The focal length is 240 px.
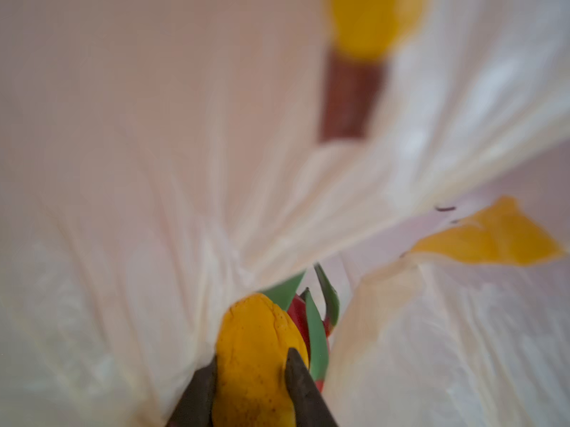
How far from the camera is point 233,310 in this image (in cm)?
9.7

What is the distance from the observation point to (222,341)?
0.084 metres

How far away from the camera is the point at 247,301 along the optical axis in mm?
100

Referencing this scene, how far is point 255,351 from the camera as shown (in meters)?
0.079

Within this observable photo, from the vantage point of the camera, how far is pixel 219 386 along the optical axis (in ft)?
0.227

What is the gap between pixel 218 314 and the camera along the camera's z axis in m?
0.097

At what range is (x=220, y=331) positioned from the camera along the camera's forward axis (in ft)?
0.292

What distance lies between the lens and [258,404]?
0.218 feet

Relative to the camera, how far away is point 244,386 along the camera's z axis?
7.0 centimetres
